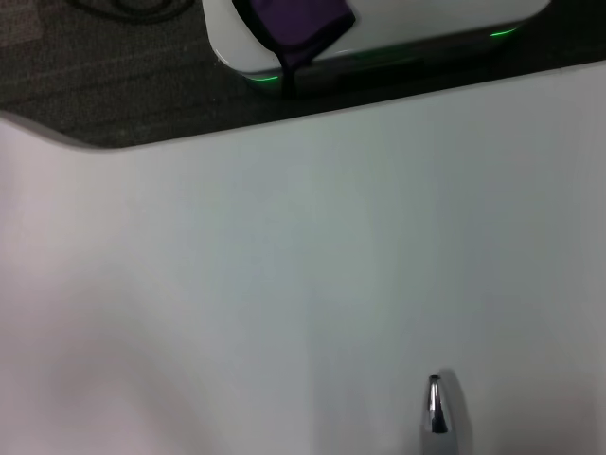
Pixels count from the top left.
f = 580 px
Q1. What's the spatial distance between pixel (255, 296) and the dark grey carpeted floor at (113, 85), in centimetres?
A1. Straight line: 90.8 cm.

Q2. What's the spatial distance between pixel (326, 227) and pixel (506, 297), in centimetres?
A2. Straight line: 6.1 cm.

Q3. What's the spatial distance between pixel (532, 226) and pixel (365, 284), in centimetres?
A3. Straight line: 5.5 cm.

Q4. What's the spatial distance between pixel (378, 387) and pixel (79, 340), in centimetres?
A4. Straight line: 10.6 cm.

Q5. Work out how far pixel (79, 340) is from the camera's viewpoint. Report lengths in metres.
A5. It's 0.206 m away.

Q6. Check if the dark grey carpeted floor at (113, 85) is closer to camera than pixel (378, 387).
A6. No

